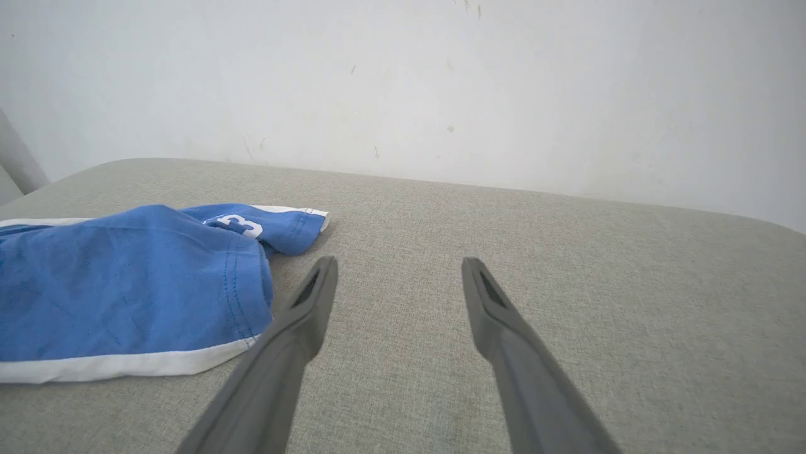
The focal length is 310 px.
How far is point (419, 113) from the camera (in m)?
0.48
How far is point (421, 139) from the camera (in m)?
0.50
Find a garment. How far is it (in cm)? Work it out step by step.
Position in the image: (135, 287)
Edges: (157, 205), (168, 375)
Apparent span = sqrt((168 - 157)**2 + (375 - 205)**2) = 170 px
True span ~ 10.3 cm
Distance from the camera = focal length * true span / apparent span = 310 * 10.3 / 170 = 18.8 cm
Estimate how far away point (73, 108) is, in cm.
65.4
